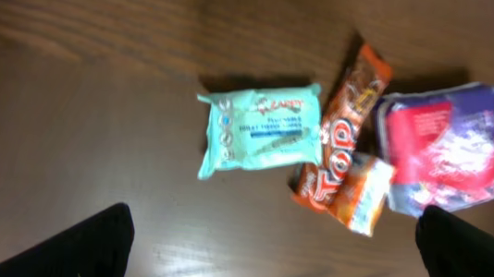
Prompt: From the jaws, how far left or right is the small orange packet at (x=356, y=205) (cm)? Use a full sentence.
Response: The left-right offset of the small orange packet at (x=356, y=205) with respect to the end effector is 8.0 cm right.

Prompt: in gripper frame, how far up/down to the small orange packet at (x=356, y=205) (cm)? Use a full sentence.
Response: For the arm to point straight at the small orange packet at (x=356, y=205), its up/down shift in the gripper's own frame is 13.2 cm down.

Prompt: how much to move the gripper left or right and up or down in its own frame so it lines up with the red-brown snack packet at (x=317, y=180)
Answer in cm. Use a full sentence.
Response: In the gripper frame, pointing the fingers straight at the red-brown snack packet at (x=317, y=180) calls for a shift of 4.5 cm right and 12.1 cm down.

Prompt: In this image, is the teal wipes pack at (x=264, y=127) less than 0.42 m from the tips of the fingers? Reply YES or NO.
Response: YES

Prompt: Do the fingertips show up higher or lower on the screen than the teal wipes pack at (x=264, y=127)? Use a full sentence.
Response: The fingertips are lower in the photo.

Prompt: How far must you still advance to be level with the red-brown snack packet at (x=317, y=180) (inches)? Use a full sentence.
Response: In the gripper's forward direction, the gap from the tips to the red-brown snack packet at (x=317, y=180) measures 6.8 in.

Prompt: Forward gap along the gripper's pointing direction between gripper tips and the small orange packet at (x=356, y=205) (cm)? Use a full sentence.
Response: The remaining forward travel before the fingers are even with the small orange packet at (x=356, y=205) is 15.0 cm.

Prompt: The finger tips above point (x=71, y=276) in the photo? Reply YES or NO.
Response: YES.

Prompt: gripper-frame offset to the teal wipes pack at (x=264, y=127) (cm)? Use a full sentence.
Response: In the end effector's own frame, reaching the teal wipes pack at (x=264, y=127) takes a move of 0.9 cm left, 6.1 cm down and 17.6 cm forward.

